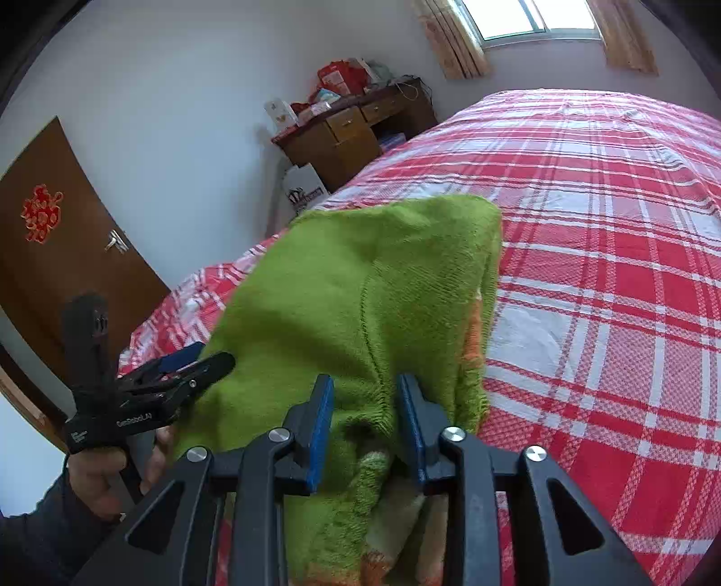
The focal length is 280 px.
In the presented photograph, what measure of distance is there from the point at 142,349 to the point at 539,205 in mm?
670

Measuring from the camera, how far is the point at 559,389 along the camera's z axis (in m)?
0.104

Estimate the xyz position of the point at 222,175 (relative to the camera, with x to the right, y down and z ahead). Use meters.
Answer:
(-0.885, -0.854, 1.433)

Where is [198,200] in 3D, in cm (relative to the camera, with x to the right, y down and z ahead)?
(-100.8, -67.4, 138.0)

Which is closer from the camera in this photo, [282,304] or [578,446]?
[578,446]

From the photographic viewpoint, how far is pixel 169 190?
123.5 centimetres

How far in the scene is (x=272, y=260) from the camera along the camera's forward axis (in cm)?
22.0

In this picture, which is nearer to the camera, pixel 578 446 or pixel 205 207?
pixel 578 446

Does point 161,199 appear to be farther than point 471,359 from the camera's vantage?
Yes

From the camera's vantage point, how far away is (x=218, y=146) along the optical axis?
4.431 ft

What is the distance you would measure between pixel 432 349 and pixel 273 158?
1947 mm

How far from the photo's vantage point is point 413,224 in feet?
0.512

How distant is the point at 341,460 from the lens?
9.8 cm

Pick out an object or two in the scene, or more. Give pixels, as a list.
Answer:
- brown door [50,253]

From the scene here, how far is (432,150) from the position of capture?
0.382 m

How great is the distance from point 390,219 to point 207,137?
1.804 metres

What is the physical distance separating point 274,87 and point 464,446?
2224 millimetres

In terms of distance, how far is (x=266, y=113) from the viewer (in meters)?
1.468
